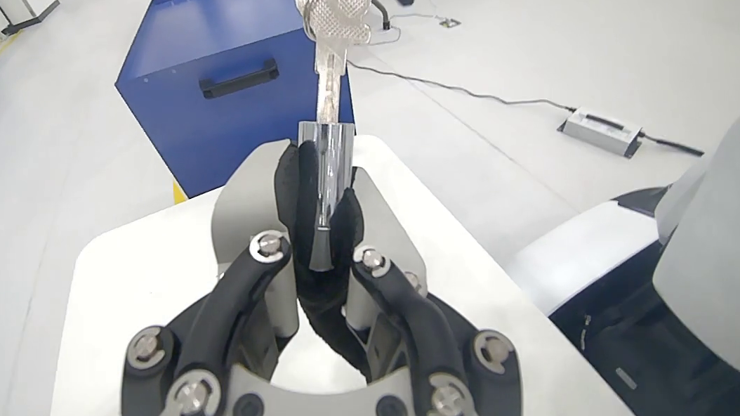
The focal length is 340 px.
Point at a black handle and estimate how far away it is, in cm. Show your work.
Pixel: (265, 74)
Edges: (202, 91), (277, 67)
Apparent size = √((277 - 202)² + (91 - 67)²) = 79 px
True size ≈ 13.9 cm
Distance = focal length · true size / apparent size = 340 · 13.9 / 79 = 59.8 cm
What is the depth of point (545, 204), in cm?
120.3
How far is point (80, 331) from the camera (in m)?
0.47
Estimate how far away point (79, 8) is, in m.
4.87
